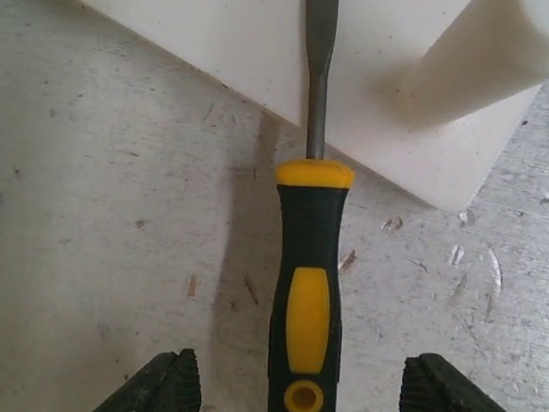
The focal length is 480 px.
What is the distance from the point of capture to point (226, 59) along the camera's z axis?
11.0cm

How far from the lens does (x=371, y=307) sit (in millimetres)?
123

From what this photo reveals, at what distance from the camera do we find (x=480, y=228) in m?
0.119

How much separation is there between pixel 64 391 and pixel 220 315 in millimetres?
48

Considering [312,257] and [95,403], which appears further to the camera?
[95,403]

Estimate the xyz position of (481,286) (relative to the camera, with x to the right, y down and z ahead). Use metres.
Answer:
(0.053, 0.021, 0.120)

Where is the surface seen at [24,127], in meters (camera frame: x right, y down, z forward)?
(-0.065, -0.020, 0.129)

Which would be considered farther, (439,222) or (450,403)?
(439,222)

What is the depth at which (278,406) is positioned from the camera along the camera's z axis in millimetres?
103

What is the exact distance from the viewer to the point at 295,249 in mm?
102

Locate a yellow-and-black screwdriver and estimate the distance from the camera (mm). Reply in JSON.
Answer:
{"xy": [307, 318], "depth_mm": 100}

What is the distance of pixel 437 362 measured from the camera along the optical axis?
0.281 ft

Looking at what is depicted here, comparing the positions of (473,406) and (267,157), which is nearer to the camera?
(473,406)

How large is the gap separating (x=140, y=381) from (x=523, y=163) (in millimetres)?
101

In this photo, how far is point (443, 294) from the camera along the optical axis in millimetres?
121

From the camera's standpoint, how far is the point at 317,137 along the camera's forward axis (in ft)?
0.347

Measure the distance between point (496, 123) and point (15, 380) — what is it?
13.9 cm

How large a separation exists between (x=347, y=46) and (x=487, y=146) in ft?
0.125
